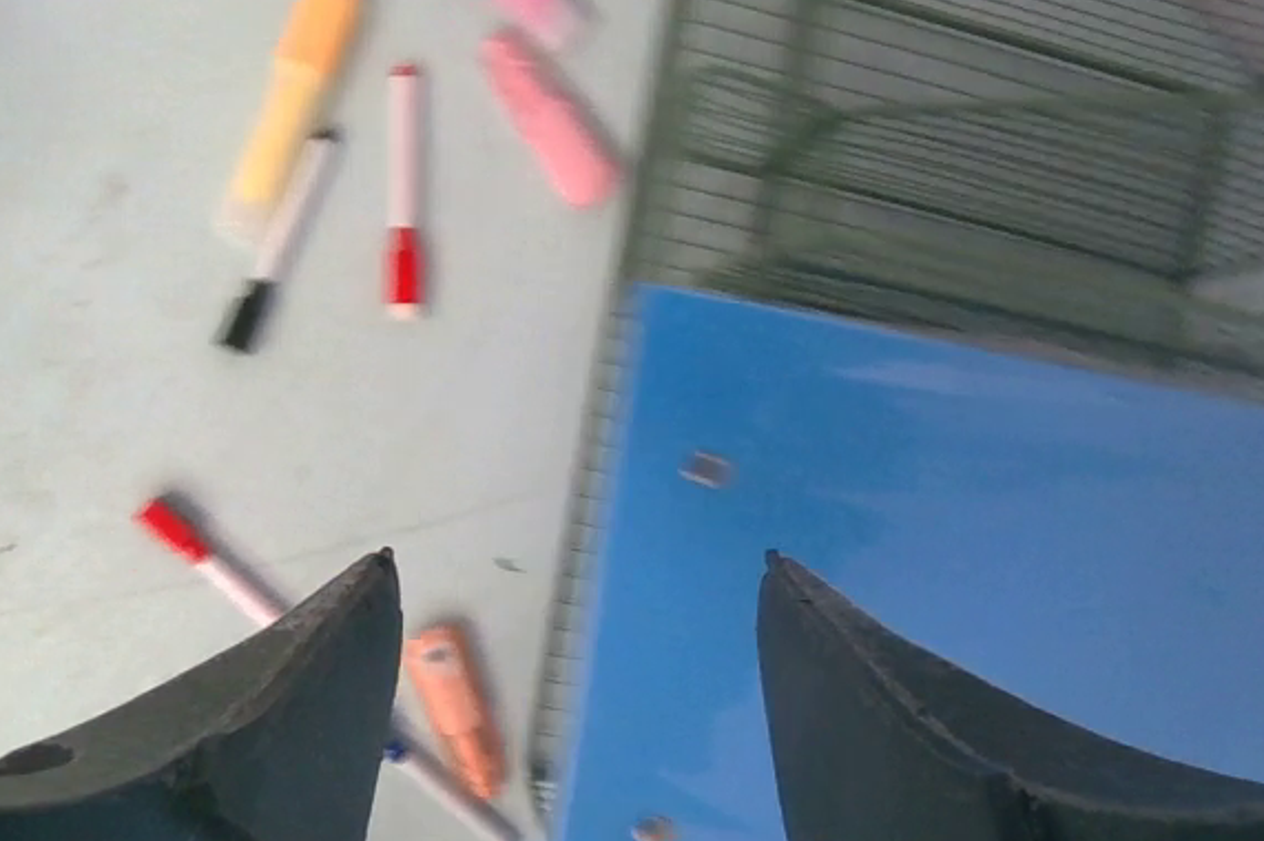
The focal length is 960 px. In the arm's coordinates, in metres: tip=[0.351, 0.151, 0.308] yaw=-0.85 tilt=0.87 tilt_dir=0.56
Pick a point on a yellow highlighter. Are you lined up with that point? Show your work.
Yellow highlighter: at (322, 25)
Where the gripper would land, going straight down: (464, 472)
Gap right in the image ≈ -0.061 m
Gap up in the image ≈ 0.192 m
Image right, in the arm's axes = (cos(yaw), sin(yaw)) = (cos(-0.85), sin(-0.85)) = (0.660, -0.751)
Image up, in the arm's axes = (-sin(yaw), cos(yaw)) = (0.751, 0.660)
Move = gap right · image right + gap up · image up = -0.061 · (0.660, -0.751) + 0.192 · (0.751, 0.660) = (0.104, 0.173) m
Target = tip + move = (0.351, 0.151) + (0.104, 0.173) = (0.455, 0.324) m
Length of the move = √(0.104² + 0.173²) = 0.202 m
Lined up (within 0.02 m)? 0.202 ≥ 0.02, so no
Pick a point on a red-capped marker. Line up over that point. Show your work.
Red-capped marker: at (406, 251)
Where the gripper would land, going straight down: (464, 472)
Gap right in the image ≈ -0.026 m
Gap up in the image ≈ 0.099 m
Image right, in the arm's axes = (cos(yaw), sin(yaw)) = (cos(-0.85), sin(-0.85)) = (0.660, -0.751)
Image up, in the arm's axes = (-sin(yaw), cos(yaw)) = (0.751, 0.660)
Move = gap right · image right + gap up · image up = -0.026 · (0.660, -0.751) + 0.099 · (0.751, 0.660) = (0.057, 0.085) m
Target = tip + move = (0.351, 0.151) + (0.057, 0.085) = (0.408, 0.236) m
Length of the move = √(0.057² + 0.085²) = 0.102 m
Lined up to begin with (within 0.02 m)? 0.102 ≥ 0.02, so no
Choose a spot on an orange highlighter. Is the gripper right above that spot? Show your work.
Orange highlighter: at (439, 667)
Where the gripper would land, going straight down: (464, 472)
Gap right in the image ≈ -0.013 m
Gap up in the image ≈ -0.087 m
Image right, in the arm's axes = (cos(yaw), sin(yaw)) = (cos(-0.85), sin(-0.85)) = (0.660, -0.751)
Image up, in the arm's axes = (-sin(yaw), cos(yaw)) = (0.751, 0.660)
Move = gap right · image right + gap up · image up = -0.013 · (0.660, -0.751) + (-0.087) · (0.751, 0.660) = (-0.074, -0.048) m
Target = tip + move = (0.351, 0.151) + (-0.074, -0.048) = (0.277, 0.103) m
Length of the move = √((-0.074)² + (-0.048)²) = 0.088 m
Lined up (within 0.02 m)? 0.088 ≥ 0.02, so no
